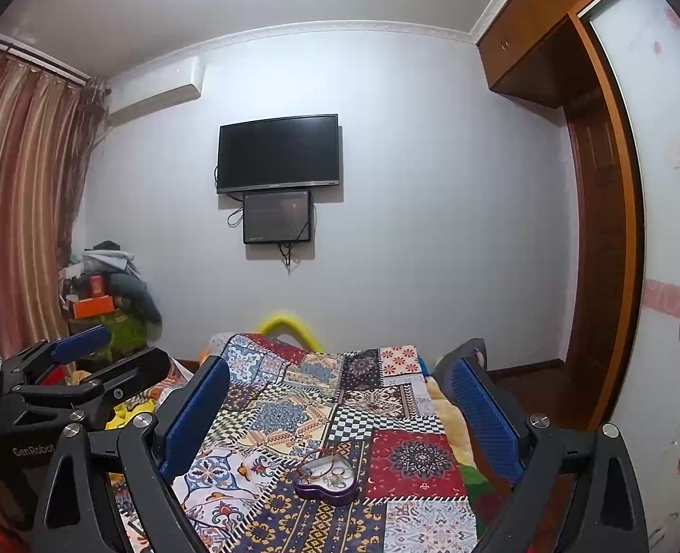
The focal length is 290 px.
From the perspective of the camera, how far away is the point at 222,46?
1.486 m

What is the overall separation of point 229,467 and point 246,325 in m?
1.381

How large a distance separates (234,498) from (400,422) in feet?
1.371

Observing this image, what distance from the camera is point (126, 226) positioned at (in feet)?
5.372

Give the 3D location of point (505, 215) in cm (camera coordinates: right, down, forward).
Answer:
(106.8, -39.6, 161.2)

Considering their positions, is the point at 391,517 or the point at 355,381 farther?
the point at 355,381

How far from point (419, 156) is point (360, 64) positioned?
2.480ft

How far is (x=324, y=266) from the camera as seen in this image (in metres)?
1.665

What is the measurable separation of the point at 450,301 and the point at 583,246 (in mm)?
1126

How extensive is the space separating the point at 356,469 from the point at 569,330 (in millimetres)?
2112

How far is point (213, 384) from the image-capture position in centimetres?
10.8

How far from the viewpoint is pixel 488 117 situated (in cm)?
153.8

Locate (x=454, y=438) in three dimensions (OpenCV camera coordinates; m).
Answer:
(0.281, 0.395, 0.584)

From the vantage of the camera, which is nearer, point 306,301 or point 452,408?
point 452,408

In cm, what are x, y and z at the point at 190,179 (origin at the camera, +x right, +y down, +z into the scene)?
(-96.4, -63.2, 160.9)

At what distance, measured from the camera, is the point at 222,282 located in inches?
66.25

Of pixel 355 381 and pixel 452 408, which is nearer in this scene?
pixel 452 408

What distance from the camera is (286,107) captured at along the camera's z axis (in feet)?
5.104

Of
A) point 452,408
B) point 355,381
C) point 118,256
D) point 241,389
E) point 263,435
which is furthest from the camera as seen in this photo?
point 118,256

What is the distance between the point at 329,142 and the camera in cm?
151.3

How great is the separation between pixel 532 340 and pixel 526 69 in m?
1.842

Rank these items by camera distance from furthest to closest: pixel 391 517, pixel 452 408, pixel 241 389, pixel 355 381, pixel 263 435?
pixel 355 381 > pixel 241 389 > pixel 452 408 > pixel 263 435 > pixel 391 517

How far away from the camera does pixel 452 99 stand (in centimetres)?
153.1
